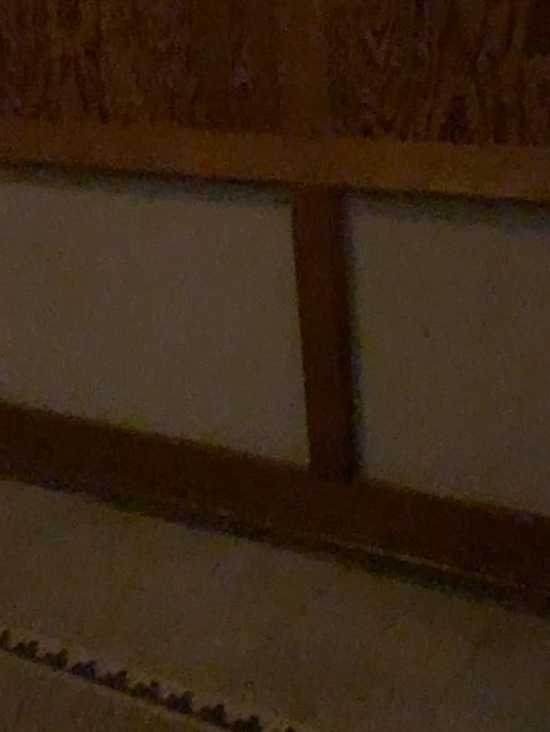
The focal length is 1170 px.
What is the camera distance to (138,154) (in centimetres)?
267

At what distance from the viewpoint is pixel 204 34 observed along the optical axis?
8.01ft

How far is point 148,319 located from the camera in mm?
2850

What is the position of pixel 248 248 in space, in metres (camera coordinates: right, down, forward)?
(-0.06, -0.26, 2.61)

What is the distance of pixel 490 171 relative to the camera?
219cm

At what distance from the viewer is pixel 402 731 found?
6.90 feet

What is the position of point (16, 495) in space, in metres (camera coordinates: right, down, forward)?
(-0.67, 0.34, 3.11)

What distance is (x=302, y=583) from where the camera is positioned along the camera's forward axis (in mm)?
2608

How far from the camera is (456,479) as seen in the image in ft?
8.18

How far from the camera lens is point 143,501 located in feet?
9.84

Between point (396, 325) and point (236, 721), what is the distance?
861mm

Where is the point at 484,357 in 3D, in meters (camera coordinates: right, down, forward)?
(0.42, -0.02, 2.36)

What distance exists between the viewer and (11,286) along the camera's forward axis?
3100mm

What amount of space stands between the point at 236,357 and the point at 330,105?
668 millimetres
